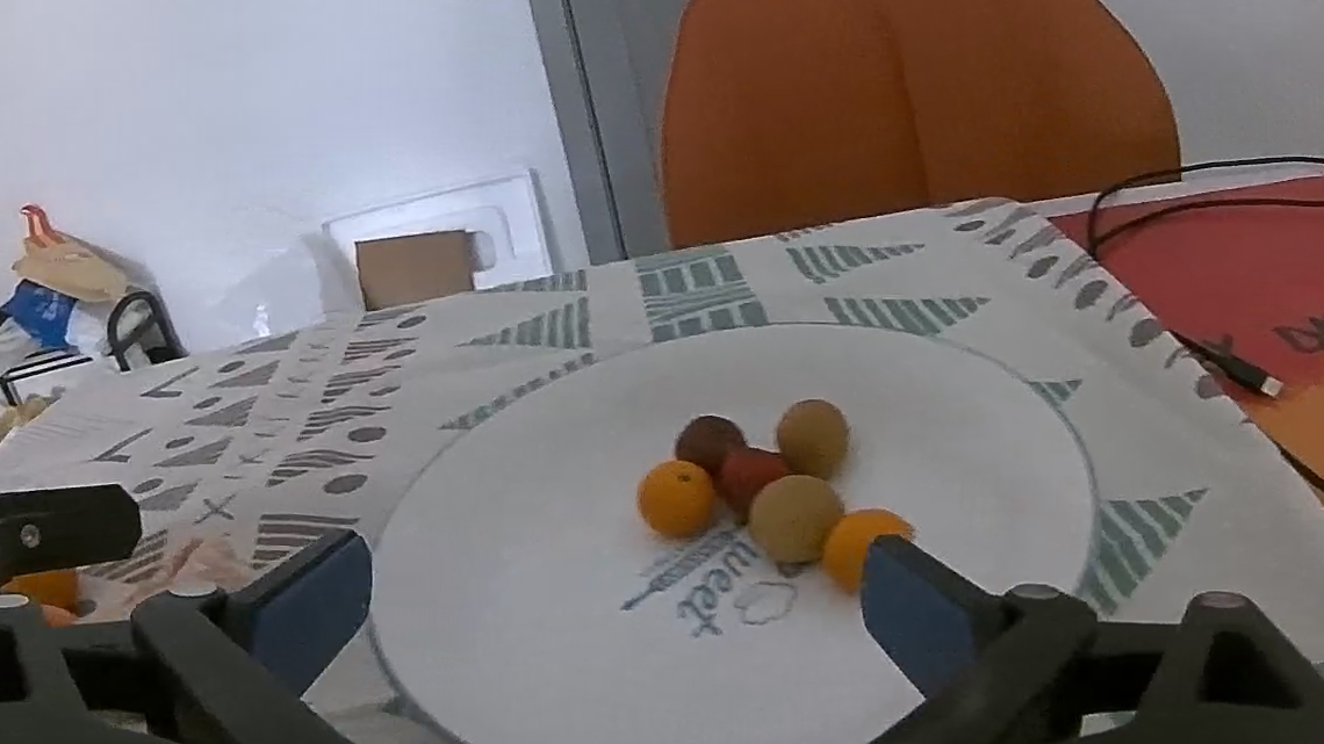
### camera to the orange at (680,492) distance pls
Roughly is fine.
I'd estimate 0.27 metres.

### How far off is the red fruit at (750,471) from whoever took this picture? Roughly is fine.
It's 0.27 metres away.

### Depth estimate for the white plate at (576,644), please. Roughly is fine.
Estimated at 0.24 metres.

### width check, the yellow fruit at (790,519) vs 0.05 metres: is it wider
Nope.

